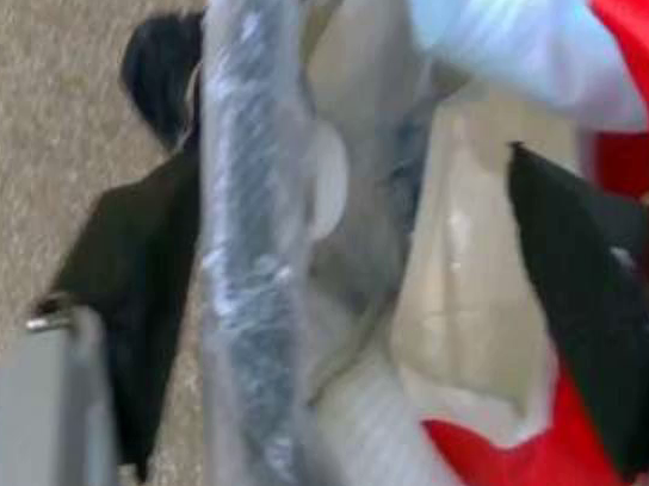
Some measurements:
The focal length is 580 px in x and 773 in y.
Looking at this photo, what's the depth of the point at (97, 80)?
about 0.332m
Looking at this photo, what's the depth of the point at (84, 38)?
about 0.333m
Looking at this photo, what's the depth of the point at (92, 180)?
about 0.324m
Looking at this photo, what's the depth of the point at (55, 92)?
about 0.325m
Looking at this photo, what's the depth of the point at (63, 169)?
about 0.321m
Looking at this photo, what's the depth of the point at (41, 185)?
about 0.317m
